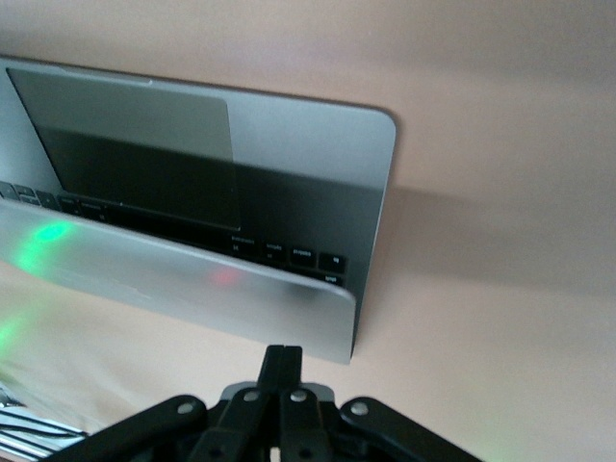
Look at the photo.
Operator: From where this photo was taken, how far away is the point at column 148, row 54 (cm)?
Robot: It's about 18.9 cm away.
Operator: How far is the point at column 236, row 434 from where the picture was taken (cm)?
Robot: The point at column 236, row 434 sits about 9.2 cm away.
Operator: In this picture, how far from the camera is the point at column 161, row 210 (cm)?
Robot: That's 24.9 cm.
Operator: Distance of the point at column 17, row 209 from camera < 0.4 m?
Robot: Yes.
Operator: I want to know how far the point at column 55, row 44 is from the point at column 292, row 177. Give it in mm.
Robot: My estimate is 148 mm.
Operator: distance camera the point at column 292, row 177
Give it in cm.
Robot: Close to 20.3 cm.
